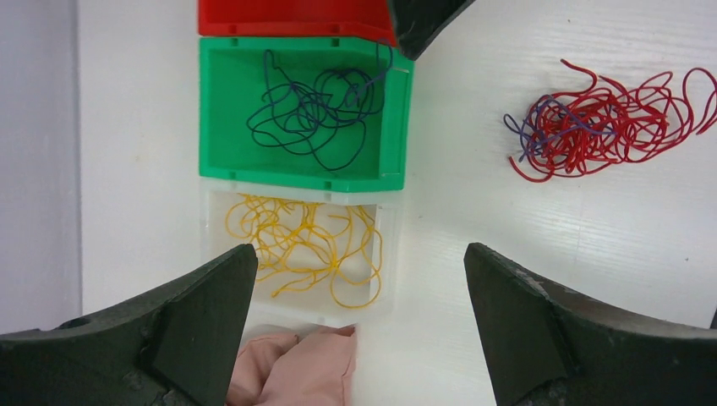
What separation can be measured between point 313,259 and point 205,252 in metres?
0.11

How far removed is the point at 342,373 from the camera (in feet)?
1.27

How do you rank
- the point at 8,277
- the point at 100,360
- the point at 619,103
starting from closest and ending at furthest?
the point at 100,360 → the point at 619,103 → the point at 8,277

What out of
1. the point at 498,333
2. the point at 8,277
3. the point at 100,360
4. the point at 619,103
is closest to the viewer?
the point at 100,360

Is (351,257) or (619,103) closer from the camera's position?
(619,103)

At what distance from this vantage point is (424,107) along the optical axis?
0.35 metres

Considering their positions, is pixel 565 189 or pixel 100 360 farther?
pixel 565 189

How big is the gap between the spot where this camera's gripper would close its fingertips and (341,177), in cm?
17.9

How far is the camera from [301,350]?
384mm

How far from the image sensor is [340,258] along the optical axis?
1.269 feet

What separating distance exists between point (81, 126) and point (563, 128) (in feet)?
1.77

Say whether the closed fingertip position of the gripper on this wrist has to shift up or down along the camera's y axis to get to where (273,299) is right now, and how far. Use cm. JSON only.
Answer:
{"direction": "down", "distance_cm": 7.0}

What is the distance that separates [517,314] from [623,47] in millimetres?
313

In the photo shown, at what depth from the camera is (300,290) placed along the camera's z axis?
0.35 meters

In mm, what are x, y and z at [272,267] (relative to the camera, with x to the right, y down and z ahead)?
(-97, 67, 387)

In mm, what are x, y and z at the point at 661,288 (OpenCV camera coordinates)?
(267, 75, 324)

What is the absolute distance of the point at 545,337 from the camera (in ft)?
0.28

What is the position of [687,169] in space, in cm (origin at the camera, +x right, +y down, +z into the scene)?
(27.3, -2.9, 30.5)

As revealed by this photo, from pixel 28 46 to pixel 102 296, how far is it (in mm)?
312

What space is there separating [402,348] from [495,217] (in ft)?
0.56

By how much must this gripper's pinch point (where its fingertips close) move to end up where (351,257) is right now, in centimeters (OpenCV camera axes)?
(-1.2, 3.8, 23.7)

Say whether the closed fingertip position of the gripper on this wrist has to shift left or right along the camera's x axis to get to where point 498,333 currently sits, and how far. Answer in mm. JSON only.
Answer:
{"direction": "right", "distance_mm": 44}

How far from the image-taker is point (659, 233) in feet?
1.04

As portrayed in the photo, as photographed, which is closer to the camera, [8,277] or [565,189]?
[565,189]

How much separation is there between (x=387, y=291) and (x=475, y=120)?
0.589ft

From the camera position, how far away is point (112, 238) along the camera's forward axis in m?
0.47

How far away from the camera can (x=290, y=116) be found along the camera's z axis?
0.38 meters
